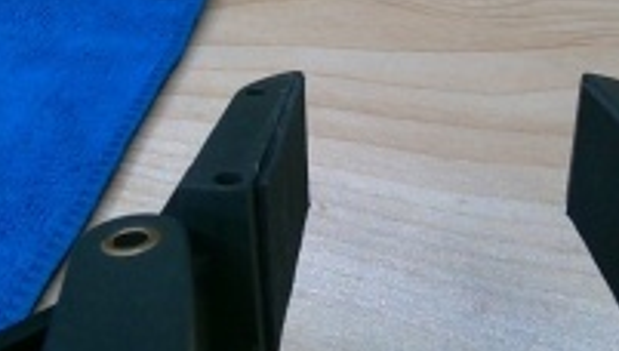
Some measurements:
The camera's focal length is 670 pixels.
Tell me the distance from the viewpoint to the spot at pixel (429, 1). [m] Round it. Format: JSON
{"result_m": 0.20}

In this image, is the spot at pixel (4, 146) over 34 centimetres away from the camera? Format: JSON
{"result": false}

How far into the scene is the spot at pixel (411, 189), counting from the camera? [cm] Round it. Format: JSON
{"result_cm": 16}

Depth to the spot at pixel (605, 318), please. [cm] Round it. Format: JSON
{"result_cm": 13}

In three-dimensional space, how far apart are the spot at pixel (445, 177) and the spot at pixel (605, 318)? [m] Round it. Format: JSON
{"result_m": 0.05}

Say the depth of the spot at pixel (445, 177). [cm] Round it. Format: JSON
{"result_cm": 16}

